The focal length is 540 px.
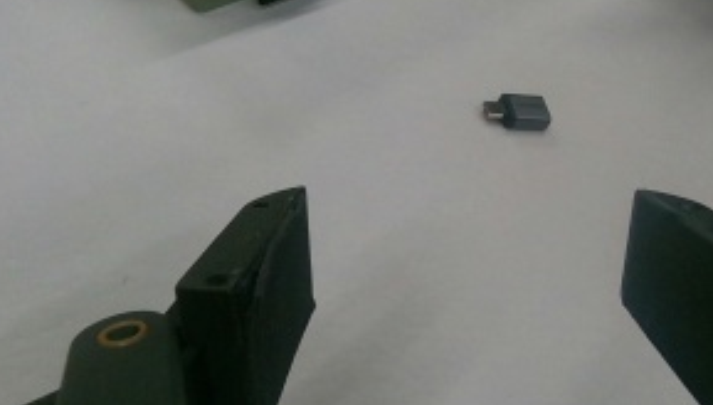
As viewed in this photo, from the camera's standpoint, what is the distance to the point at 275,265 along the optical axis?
0.081 meters

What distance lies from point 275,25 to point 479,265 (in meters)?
0.126

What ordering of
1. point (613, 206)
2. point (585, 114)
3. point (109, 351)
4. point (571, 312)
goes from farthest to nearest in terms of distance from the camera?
point (585, 114) → point (613, 206) → point (571, 312) → point (109, 351)

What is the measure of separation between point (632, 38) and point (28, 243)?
0.278 meters

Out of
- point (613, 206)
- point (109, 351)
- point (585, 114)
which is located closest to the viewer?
point (109, 351)

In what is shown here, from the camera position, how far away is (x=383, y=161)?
0.624 ft

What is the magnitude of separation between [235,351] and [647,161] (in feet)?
0.672

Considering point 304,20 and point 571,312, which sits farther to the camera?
point 304,20

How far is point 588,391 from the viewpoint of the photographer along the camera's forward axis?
15.2 cm

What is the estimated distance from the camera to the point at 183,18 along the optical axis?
0.704 ft

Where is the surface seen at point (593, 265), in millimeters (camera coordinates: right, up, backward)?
(83, -22, -179)

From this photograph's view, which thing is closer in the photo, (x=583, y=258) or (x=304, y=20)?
(x=583, y=258)

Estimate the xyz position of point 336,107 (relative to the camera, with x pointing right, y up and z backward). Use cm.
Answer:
(-0.7, 3.5, -20.2)

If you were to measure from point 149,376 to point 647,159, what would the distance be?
0.217m

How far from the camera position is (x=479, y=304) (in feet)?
0.535

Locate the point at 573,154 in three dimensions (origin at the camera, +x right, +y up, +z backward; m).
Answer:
(0.088, 0.020, -0.210)

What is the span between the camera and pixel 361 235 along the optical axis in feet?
0.559

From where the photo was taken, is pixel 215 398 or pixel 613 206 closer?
pixel 215 398

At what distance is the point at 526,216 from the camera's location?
7.36 inches

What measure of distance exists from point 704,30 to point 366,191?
0.795 feet

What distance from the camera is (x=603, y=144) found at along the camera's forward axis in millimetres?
217

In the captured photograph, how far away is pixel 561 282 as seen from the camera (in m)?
0.173

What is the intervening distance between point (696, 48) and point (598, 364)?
0.212 meters
